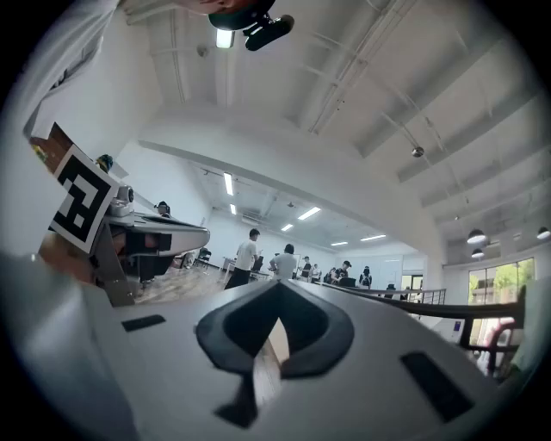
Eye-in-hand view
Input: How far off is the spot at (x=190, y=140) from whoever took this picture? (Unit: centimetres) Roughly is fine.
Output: 156
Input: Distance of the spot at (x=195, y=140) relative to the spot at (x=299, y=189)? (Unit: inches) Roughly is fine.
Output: 68
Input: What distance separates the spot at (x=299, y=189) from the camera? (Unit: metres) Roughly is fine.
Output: 1.80
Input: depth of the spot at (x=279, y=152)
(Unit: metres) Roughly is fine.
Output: 1.84
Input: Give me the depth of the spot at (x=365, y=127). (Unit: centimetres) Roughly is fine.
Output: 186
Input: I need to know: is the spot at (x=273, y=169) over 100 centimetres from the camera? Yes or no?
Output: Yes.
